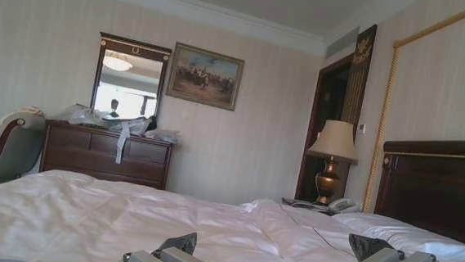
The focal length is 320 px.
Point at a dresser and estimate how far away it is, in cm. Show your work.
Pixel: (82, 149)
Edges: (44, 145), (168, 163)
Apparent size = sqrt((168 - 44)^2 + (163 - 145)^2) = 125 px
True size: about 115.2 cm
Depth = focal length * true size / apparent size = 320 * 115.2 / 125 = 294.9 cm
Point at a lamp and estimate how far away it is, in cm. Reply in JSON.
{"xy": [335, 143], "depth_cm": 261.1}
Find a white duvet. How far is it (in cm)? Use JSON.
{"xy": [68, 223], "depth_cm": 91.7}
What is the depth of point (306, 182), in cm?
398.8
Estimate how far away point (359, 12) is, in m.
3.195
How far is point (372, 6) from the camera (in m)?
3.002
